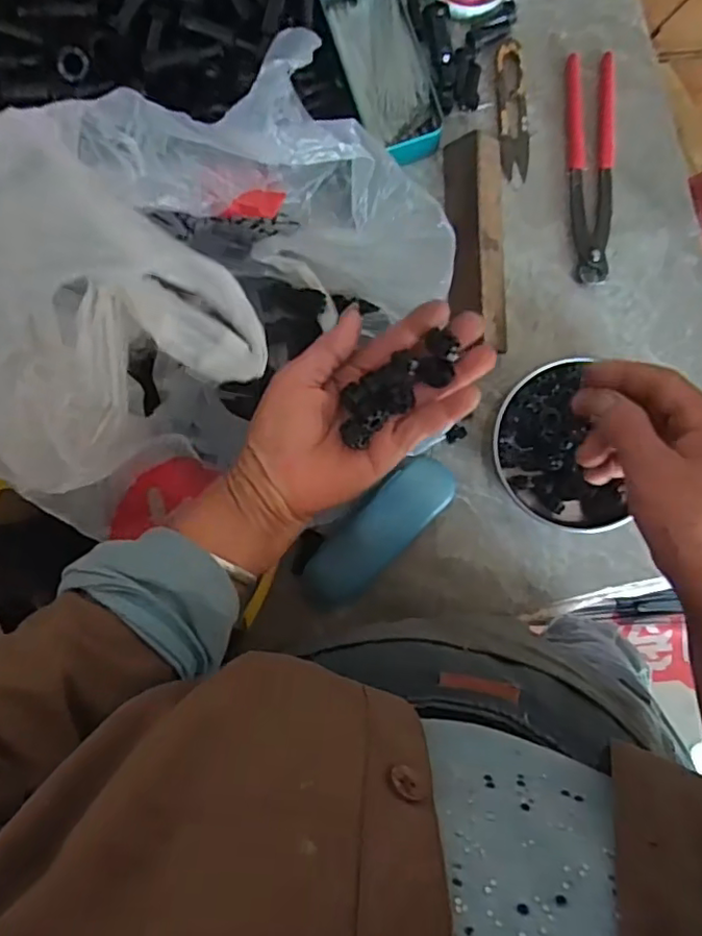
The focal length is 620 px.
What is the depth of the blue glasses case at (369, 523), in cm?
52.5
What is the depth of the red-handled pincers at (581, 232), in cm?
53.6
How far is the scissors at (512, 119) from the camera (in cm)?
54.4
